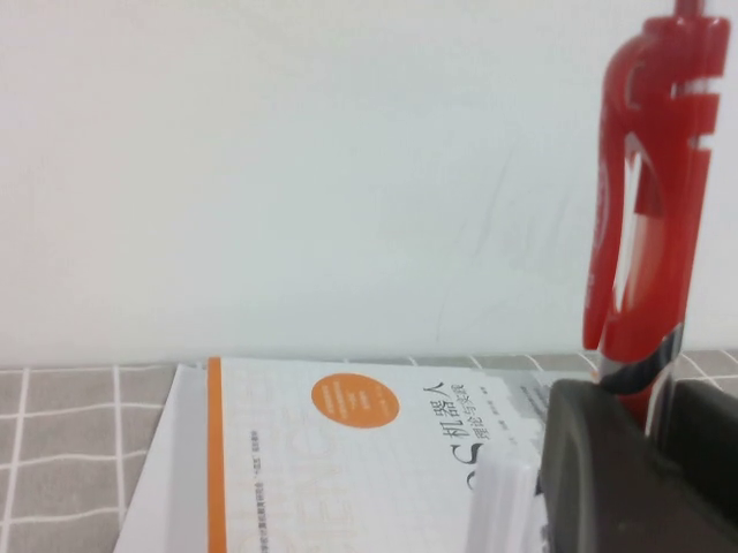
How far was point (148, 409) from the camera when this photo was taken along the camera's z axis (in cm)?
40.3

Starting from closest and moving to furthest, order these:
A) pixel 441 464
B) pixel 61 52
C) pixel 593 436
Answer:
pixel 593 436 < pixel 61 52 < pixel 441 464

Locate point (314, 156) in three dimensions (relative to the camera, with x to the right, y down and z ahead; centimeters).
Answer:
(-2.7, -7.4, 40.0)

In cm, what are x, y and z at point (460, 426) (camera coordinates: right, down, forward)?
(5.9, 8.5, 41.9)

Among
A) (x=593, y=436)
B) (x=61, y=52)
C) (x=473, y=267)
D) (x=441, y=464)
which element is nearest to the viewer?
(x=593, y=436)

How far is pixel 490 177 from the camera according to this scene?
43.8 centimetres

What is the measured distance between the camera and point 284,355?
465 mm

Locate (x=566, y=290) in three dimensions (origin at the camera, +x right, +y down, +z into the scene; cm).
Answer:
(14.7, 0.4, 50.1)

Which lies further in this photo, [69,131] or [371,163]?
[371,163]

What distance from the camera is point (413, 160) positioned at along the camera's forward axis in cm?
41.8

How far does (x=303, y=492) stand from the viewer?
34.4 cm

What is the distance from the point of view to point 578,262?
492 millimetres

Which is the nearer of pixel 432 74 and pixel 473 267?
pixel 432 74

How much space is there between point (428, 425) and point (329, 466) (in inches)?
3.00

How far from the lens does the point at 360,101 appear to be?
0.390 meters

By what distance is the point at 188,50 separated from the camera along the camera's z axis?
1.156ft

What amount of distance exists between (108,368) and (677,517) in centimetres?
41.3

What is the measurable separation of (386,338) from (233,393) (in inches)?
4.74

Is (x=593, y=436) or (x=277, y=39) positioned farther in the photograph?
(x=277, y=39)

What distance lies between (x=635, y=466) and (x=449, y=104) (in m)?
0.350

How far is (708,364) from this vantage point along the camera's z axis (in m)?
0.560

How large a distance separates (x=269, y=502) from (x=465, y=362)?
0.207 m

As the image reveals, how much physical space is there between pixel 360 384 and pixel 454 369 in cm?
7.8
